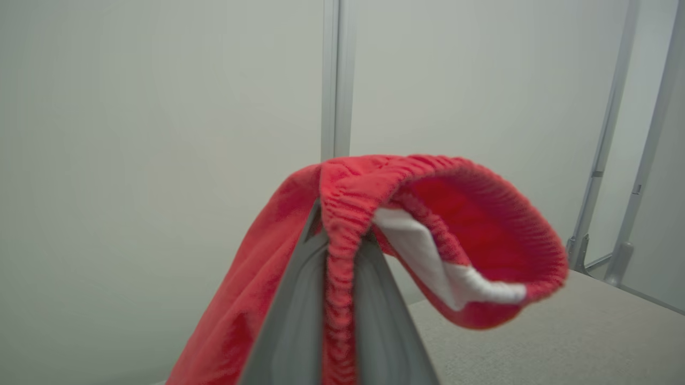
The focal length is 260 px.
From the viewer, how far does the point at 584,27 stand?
1.902 feet

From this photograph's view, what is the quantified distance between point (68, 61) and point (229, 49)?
0.187 meters

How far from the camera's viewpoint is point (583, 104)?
0.663 metres

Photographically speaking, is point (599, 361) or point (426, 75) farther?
point (426, 75)

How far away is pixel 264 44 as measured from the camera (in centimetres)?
37.4

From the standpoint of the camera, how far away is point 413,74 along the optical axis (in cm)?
48.4

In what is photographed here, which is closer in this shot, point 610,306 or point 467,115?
point 610,306

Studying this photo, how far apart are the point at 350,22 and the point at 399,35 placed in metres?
0.094

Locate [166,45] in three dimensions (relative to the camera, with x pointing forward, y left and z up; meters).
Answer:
(0.326, 0.226, 0.179)

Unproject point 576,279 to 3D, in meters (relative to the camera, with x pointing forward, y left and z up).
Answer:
(0.477, -0.444, -0.180)

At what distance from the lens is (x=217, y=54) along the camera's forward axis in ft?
1.160

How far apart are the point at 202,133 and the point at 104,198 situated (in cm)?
15.0

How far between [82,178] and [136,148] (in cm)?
7.5

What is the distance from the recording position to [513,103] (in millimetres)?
570

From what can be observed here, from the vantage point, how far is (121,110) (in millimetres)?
320

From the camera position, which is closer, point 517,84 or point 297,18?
point 297,18

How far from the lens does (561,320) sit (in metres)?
0.367
